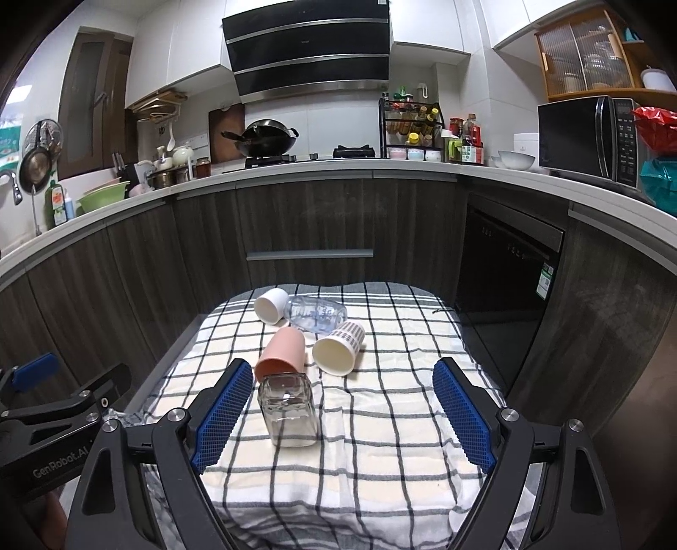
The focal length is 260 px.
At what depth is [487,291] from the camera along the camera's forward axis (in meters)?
0.842

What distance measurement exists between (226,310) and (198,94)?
1.651m

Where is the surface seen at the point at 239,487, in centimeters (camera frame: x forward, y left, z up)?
(23.3, 12.7, -23.9)

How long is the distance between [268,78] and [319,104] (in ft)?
1.171

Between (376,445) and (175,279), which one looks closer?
(376,445)

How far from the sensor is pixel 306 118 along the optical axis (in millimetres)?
1326

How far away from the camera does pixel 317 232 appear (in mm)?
1105

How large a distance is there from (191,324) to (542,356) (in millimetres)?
1554

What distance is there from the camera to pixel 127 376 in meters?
0.114

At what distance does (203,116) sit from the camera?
128.0 centimetres

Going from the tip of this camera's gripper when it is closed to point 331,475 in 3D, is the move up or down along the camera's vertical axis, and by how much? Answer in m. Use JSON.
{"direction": "down", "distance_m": 0.186}

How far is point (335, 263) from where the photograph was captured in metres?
1.164

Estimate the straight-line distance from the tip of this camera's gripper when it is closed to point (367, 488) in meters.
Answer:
0.225

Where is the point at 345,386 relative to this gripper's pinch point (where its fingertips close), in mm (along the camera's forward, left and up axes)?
(270, -2, -116)

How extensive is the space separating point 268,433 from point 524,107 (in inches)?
59.94

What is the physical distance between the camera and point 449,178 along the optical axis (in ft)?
3.112

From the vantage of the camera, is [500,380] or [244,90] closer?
[500,380]

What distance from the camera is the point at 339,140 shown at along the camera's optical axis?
1.388 m

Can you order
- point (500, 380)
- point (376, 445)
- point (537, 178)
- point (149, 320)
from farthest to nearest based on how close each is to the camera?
1. point (149, 320)
2. point (500, 380)
3. point (537, 178)
4. point (376, 445)

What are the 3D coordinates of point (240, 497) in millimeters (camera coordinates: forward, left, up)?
(221, 122, -246)

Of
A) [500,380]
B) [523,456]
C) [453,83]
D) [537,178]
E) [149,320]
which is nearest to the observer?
[523,456]

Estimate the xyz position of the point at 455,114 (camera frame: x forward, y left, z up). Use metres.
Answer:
(1.141, -0.642, 1.021)

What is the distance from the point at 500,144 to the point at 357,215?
30.30 inches

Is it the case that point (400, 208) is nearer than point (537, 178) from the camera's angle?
No

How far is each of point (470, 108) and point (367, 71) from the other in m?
0.600

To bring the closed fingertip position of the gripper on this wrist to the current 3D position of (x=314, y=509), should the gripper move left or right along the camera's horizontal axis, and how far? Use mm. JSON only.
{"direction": "left", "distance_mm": 34}

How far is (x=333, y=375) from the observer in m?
0.422
